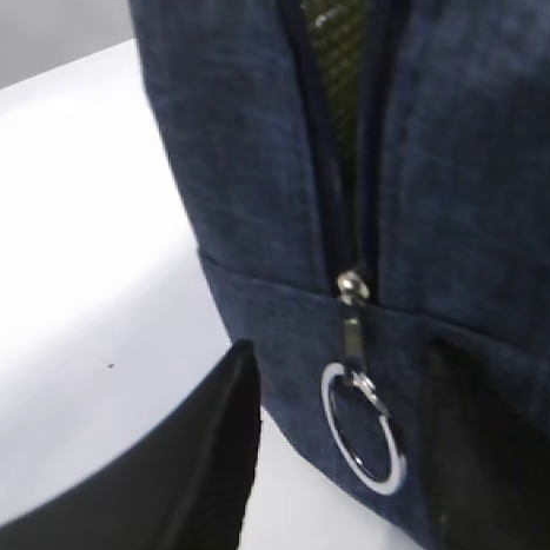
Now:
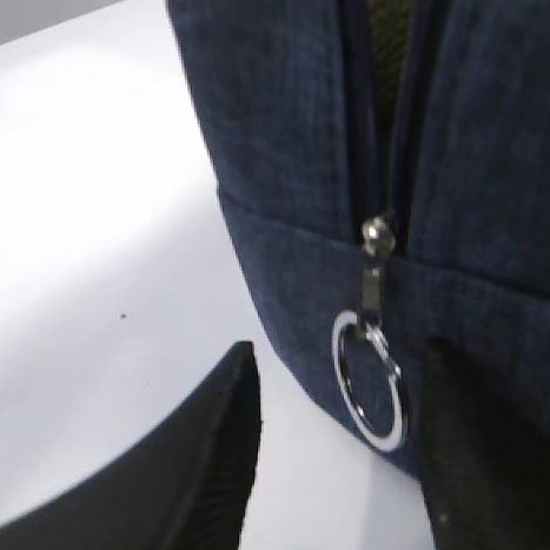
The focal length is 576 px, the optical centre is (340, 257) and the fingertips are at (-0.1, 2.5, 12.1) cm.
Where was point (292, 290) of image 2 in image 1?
[273, 342]
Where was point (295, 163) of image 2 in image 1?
[271, 225]
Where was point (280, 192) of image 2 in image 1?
[259, 252]
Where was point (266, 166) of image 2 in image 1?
[245, 229]
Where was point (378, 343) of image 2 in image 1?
[366, 387]
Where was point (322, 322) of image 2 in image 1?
[302, 370]
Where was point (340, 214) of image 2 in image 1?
[317, 270]
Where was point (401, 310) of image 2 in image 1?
[380, 355]
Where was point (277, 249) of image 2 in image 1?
[258, 304]
